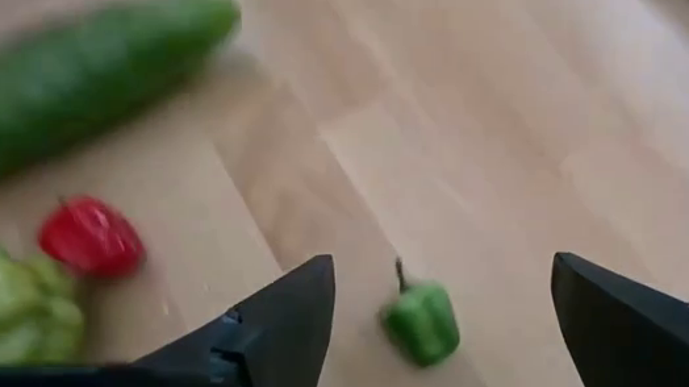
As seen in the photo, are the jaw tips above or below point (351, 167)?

below

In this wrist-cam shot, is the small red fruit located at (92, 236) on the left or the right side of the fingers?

left

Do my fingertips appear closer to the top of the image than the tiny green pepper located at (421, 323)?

yes

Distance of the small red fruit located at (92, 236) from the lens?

around 18 centimeters

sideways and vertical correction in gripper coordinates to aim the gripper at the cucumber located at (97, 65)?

15 centimeters left, 5 centimeters up

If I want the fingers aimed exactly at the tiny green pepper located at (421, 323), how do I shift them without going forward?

0 centimeters left, 5 centimeters down

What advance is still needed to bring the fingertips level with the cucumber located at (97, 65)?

around 10 centimeters

